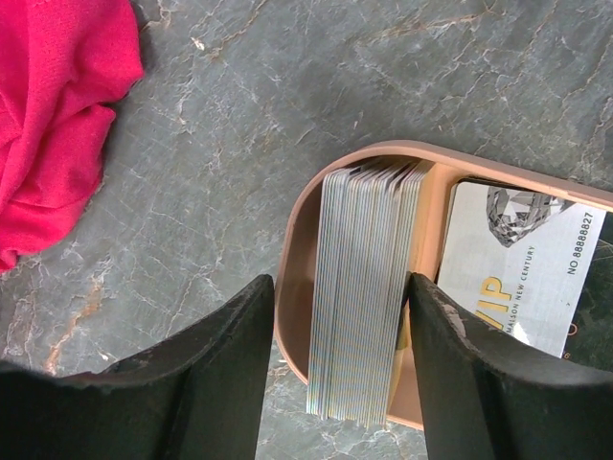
The z-distance from the camera to the surface at (174, 233) is 21 centimeters.
The surface at (359, 390) is at a depth of 14 centimeters.
The surface at (28, 353) sits 26 centimeters from the camera.
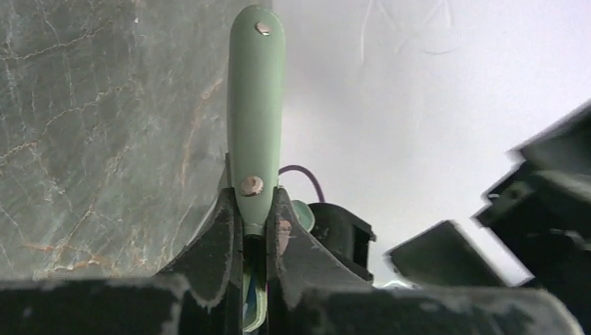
The z-distance from the camera to the surface at (189, 7) is 31 centimeters.
The surface at (38, 41) is at a depth of 16 centimeters.
The surface at (488, 98) sits 65 centimeters from the camera.
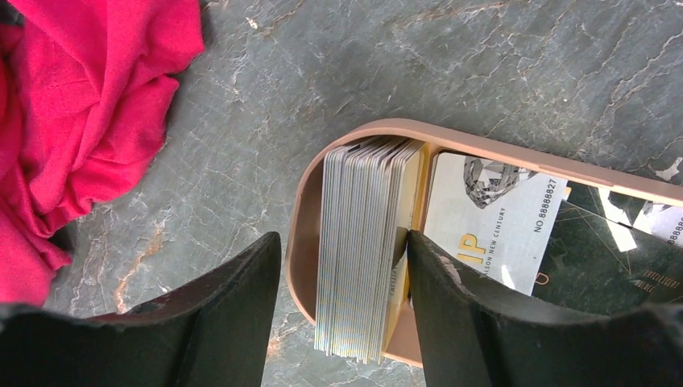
The z-distance from the camera to the surface at (322, 241) is 13 centimeters.
The surface at (664, 45) is at a depth of 14 centimeters.
The surface at (344, 170) sits 12 centimeters from the camera.
